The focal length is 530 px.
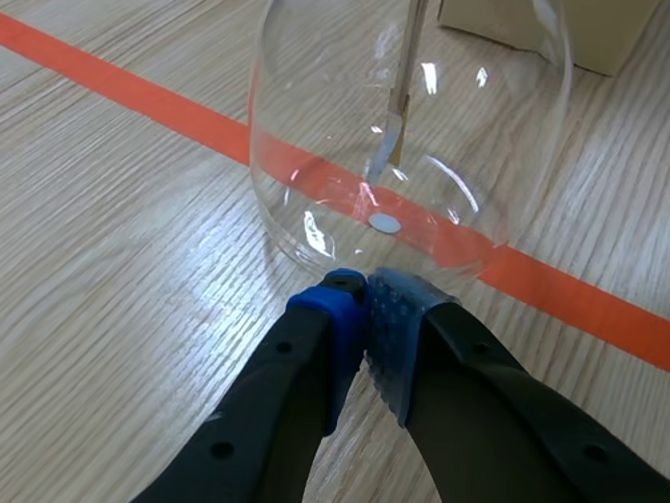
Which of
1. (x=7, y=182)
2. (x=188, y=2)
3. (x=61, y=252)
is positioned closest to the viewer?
(x=61, y=252)

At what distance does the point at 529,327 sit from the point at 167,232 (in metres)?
0.132

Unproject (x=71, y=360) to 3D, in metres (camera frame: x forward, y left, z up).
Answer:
(0.160, 0.082, -0.034)

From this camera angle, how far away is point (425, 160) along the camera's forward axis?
0.219 metres

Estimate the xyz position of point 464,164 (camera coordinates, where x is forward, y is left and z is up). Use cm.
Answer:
(21.9, -5.3, 3.6)

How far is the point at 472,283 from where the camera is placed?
0.184 metres

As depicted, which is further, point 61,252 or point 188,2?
point 188,2

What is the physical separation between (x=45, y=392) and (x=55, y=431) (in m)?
0.013

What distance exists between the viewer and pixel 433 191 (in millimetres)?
209

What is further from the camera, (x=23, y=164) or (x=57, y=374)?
(x=23, y=164)

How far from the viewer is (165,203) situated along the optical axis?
20.1cm

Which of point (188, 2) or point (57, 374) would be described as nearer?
point (57, 374)

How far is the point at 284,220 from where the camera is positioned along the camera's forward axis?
0.194m

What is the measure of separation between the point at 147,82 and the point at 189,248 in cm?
10.6

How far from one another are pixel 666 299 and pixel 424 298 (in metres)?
0.125

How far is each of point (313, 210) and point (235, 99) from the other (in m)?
0.079

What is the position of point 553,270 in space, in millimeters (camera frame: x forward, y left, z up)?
(189, -79, -7)

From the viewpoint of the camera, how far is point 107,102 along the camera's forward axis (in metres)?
0.238

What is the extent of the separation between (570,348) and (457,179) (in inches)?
3.13

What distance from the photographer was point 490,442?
7.9 centimetres

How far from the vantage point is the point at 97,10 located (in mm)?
286

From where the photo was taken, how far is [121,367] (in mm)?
159

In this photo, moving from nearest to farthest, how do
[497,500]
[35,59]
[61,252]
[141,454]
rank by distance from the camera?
1. [497,500]
2. [141,454]
3. [61,252]
4. [35,59]
